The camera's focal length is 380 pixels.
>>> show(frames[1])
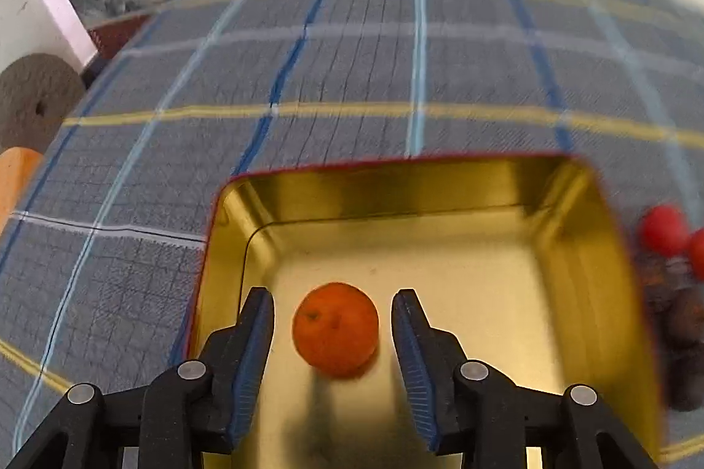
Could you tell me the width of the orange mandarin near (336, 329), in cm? 4
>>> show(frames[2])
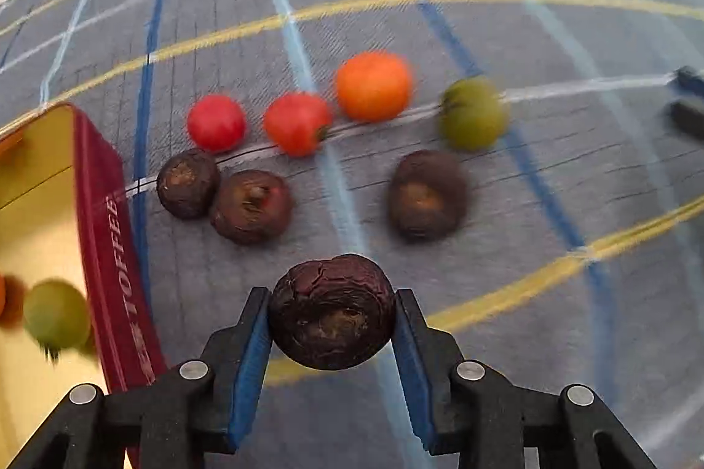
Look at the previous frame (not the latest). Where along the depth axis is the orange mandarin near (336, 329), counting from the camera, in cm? 15
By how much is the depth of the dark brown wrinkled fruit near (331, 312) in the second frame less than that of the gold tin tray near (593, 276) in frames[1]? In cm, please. 4
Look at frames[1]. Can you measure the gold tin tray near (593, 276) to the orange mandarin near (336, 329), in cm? 12
